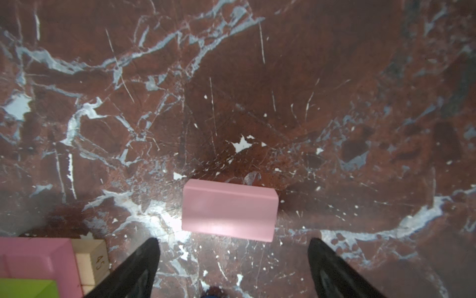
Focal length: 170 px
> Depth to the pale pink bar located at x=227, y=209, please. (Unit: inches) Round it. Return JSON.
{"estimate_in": 4}
